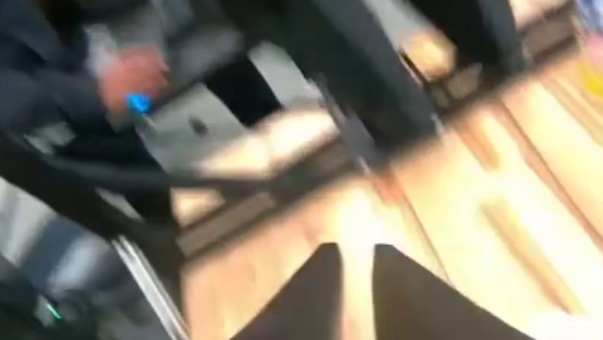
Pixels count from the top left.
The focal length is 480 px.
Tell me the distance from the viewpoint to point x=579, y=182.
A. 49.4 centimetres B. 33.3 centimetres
A.
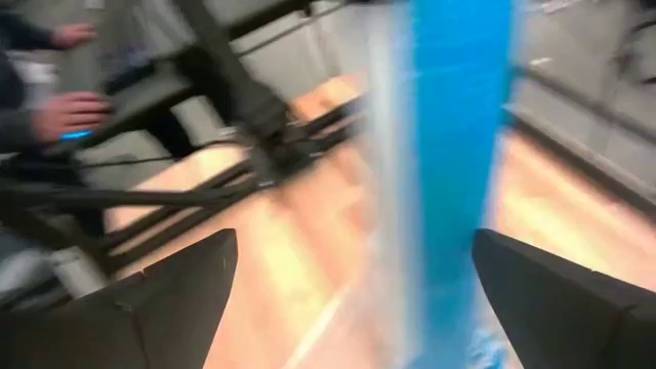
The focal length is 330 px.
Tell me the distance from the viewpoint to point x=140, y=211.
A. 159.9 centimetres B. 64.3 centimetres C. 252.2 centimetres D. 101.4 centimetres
B.
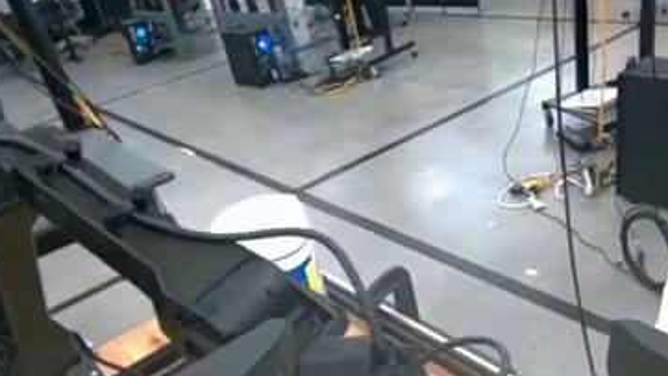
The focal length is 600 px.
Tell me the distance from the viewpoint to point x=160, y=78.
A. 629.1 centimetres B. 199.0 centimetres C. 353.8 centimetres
A.
